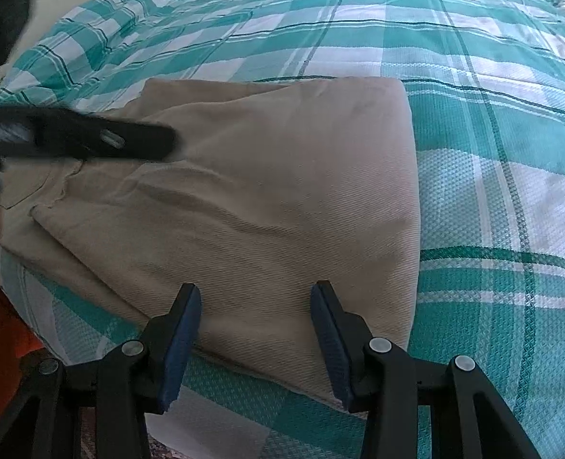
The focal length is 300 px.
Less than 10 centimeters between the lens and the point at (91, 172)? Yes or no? No.
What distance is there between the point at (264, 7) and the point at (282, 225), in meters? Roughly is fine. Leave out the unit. 0.55
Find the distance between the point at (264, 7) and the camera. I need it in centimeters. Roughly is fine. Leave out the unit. 48
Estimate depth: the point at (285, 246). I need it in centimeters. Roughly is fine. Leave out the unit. 14
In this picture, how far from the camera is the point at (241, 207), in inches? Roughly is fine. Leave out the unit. 6
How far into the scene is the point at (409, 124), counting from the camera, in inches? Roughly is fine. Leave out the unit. 7
